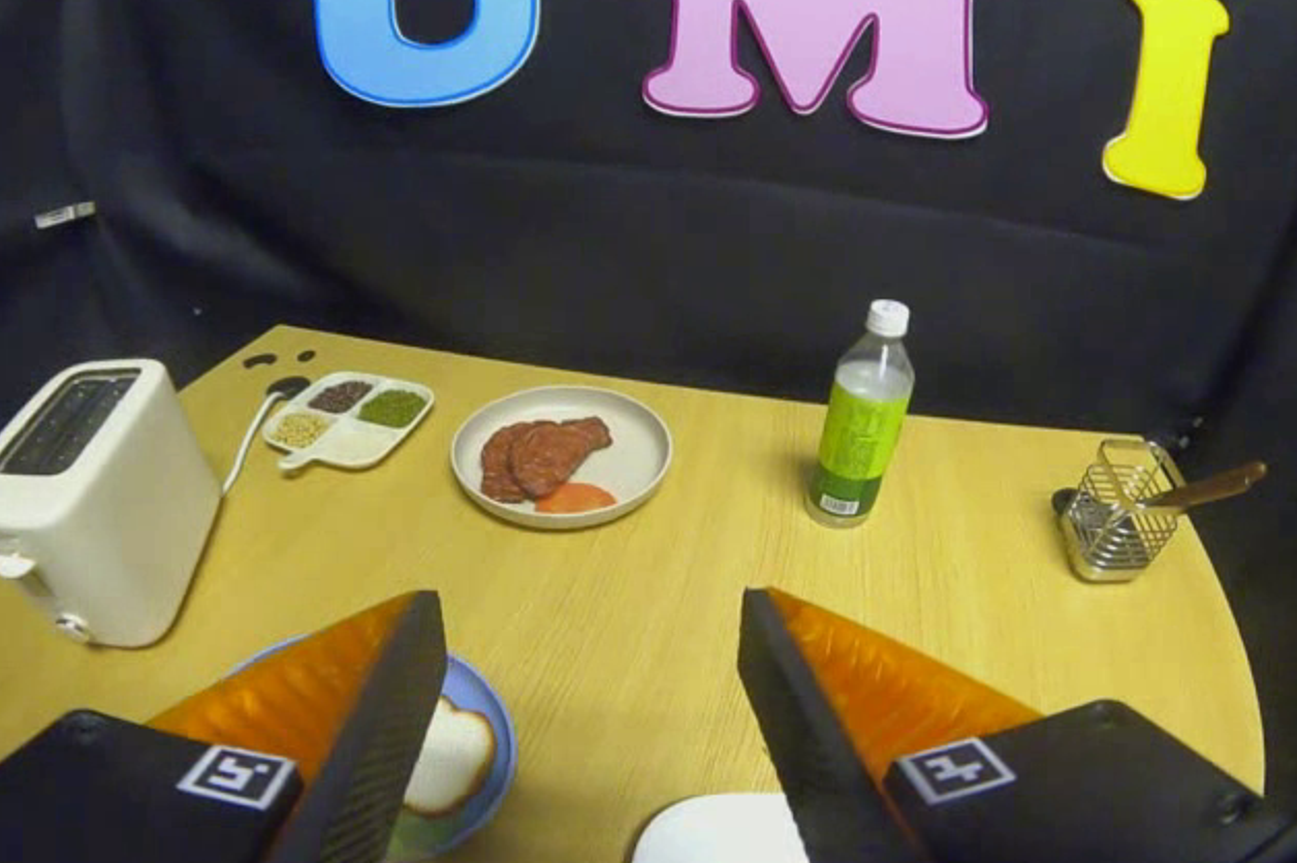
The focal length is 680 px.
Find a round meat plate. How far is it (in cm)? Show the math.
Pixel: (560, 455)
Edge pixels: (451, 458), (670, 458)
Apparent size = 670 − 451 = 219 px
True size ≈ 20.5 cm
Depth = focal length × true size ÷ apparent size = 680 × 20.5 ÷ 219 = 63.7 cm
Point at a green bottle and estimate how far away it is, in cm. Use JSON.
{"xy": [864, 416], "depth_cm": 47.6}
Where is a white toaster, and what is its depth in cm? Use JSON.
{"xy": [89, 498], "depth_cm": 32.9}
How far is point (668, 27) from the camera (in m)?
0.60
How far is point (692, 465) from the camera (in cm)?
62.6
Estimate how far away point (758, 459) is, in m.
0.63
